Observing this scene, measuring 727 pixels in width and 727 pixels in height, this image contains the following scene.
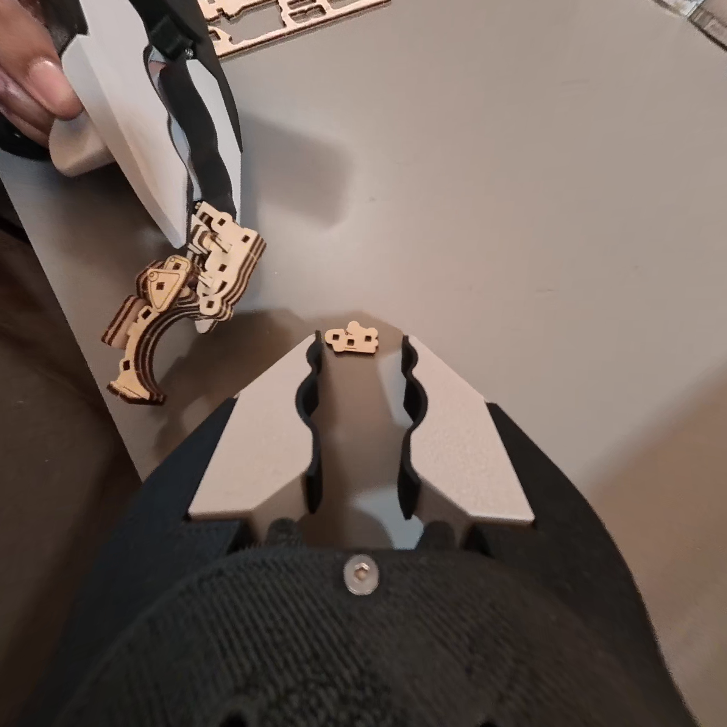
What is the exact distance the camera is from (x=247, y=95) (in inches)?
7.83

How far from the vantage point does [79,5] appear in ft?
0.32

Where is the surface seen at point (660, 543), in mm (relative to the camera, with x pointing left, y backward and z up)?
(-129, -133, -79)

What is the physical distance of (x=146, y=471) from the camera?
0.467 feet

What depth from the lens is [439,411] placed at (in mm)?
89

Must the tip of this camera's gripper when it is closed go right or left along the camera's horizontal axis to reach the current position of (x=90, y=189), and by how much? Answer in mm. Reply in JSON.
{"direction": "left", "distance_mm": 163}

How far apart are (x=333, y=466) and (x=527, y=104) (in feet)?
0.82

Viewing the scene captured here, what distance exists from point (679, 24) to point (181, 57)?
0.32 m

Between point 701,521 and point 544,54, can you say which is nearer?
point 701,521

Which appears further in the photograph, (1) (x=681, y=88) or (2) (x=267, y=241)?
(1) (x=681, y=88)

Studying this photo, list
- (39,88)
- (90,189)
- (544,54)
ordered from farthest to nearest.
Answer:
(544,54), (90,189), (39,88)

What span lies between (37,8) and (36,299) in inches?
5.01

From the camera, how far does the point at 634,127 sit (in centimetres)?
18.9

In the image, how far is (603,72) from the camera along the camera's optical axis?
0.656 ft

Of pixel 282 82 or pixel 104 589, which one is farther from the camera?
pixel 282 82

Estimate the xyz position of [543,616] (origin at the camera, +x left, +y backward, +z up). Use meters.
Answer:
(-0.027, -0.045, -0.038)

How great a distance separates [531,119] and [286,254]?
0.18 metres

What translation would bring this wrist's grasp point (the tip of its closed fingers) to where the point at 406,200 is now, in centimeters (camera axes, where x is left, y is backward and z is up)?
(-2.5, -2.6, 8.1)

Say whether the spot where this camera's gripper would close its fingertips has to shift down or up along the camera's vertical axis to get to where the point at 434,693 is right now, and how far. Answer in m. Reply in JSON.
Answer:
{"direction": "down", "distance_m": 0.056}

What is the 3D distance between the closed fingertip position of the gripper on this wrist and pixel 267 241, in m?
0.08

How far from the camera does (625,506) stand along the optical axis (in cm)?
13.7

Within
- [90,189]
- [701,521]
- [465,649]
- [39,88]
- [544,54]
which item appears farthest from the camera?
[544,54]

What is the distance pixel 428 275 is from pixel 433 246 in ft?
0.06

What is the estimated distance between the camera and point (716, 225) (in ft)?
0.56

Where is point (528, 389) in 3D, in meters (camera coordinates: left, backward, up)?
(-0.081, -0.150, -0.013)

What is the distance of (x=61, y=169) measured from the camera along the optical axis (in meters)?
0.13

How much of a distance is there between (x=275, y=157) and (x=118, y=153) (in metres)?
0.10
